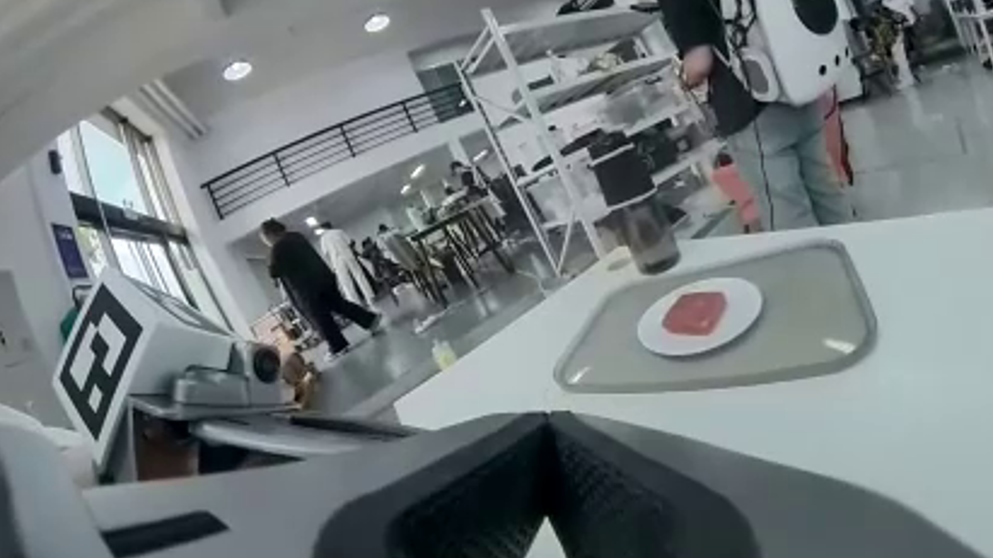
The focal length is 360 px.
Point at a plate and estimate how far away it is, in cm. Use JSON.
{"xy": [745, 300], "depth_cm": 39.7}
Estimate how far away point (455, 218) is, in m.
3.286
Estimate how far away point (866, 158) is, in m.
2.508
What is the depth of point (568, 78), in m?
2.114
